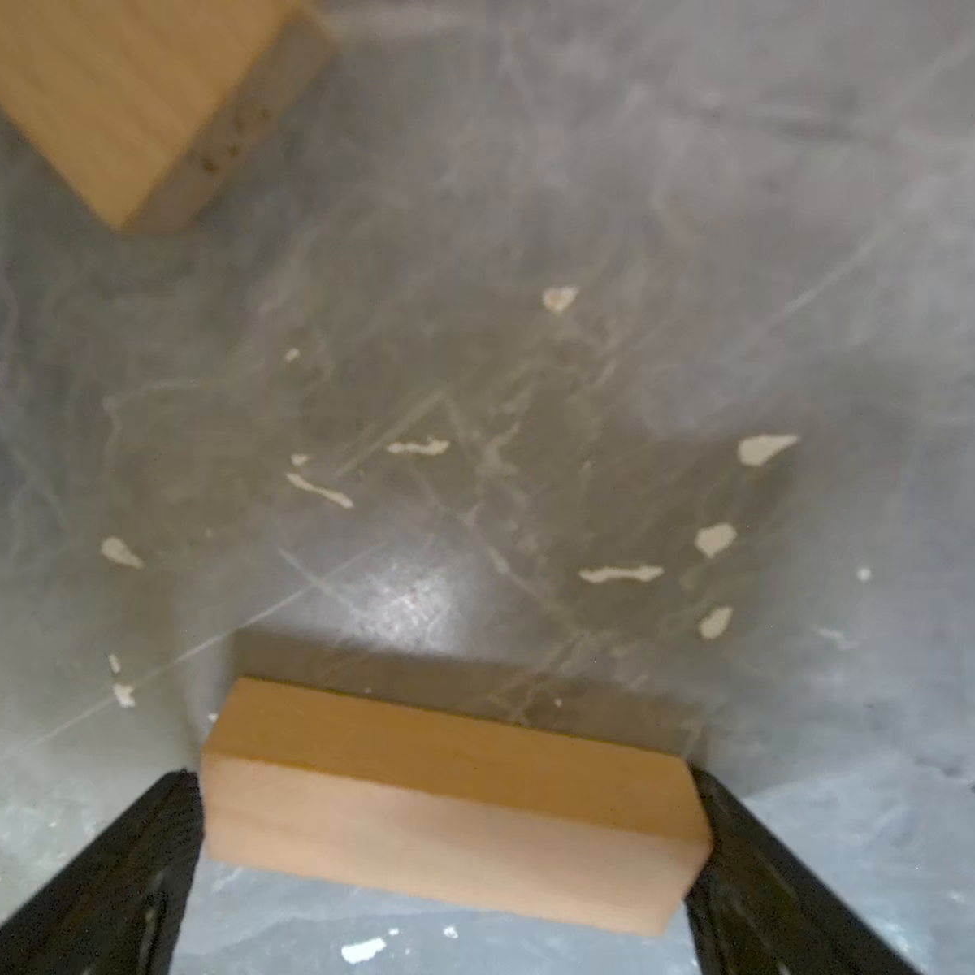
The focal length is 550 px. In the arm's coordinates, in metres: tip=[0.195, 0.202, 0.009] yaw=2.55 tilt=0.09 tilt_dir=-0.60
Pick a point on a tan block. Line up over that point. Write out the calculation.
Tan block: pixel (451, 810)
Going straight down, the gripper lands at: (427, 803)
Error right in the image: about 0.005 m
Error up in the image: about 0.016 m
Image right, in the arm's axes = (cos(yaw), sin(yaw)) = (cos(2.55), sin(2.55)) = (-0.830, 0.558)
Image up, in the arm's axes = (-sin(yaw), cos(yaw)) = (-0.558, -0.830)
Move = error right * image right + error up * image up = 0.005 * (-0.830, 0.558) + 0.016 * (-0.558, -0.830) = (-0.013, -0.010) m
New position = tip + move = (0.195, 0.202) + (-0.013, -0.010) = (0.182, 0.192) m
Distance to move = sqrt((-0.013)^2 + (-0.010)^2) = 0.016 m
Lined up to begin with (within 0.02 m)? 0.016 < 0.02, so yes
